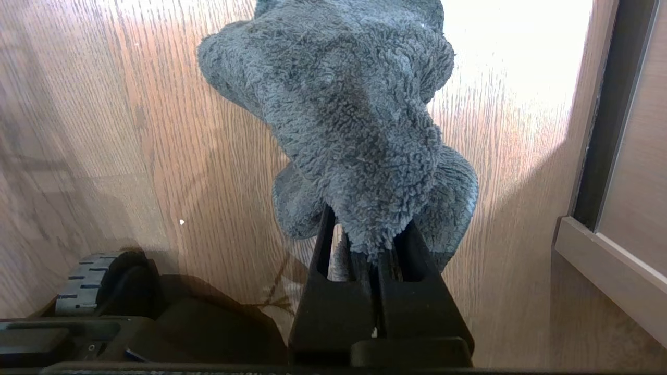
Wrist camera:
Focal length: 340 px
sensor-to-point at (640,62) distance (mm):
376
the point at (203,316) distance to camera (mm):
485
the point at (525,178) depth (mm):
493
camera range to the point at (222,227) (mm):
508
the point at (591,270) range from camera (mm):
446
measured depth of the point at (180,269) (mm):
535
